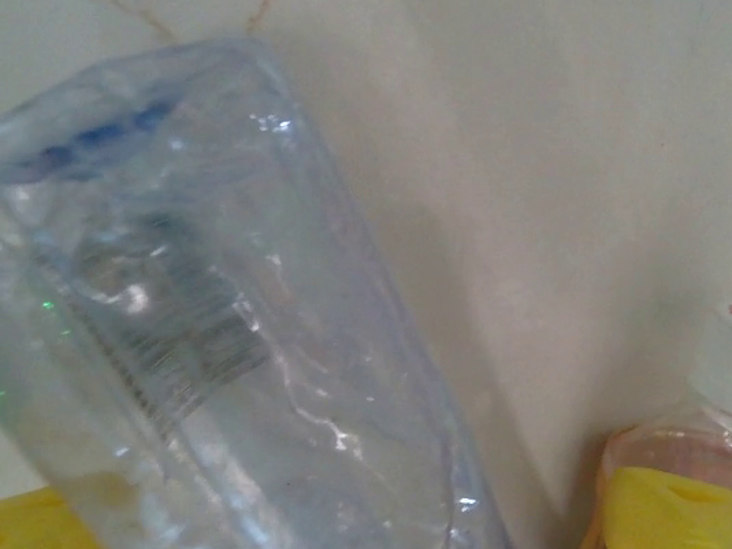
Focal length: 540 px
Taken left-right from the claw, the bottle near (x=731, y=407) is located 0.067 meters right.
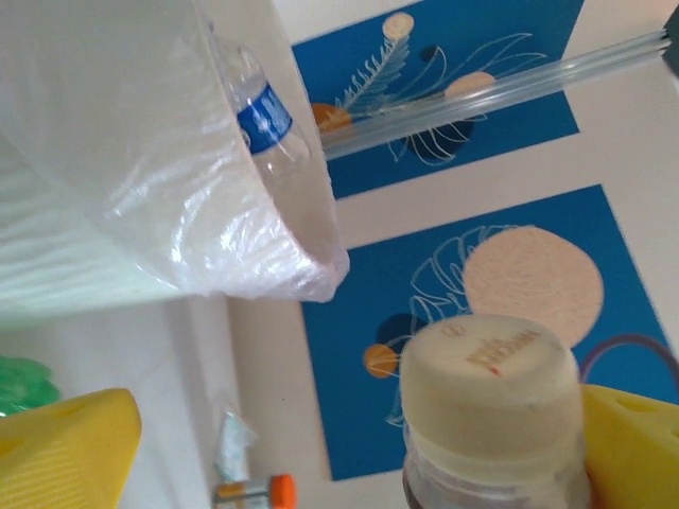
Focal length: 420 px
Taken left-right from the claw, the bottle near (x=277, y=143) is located 0.058 meters left.
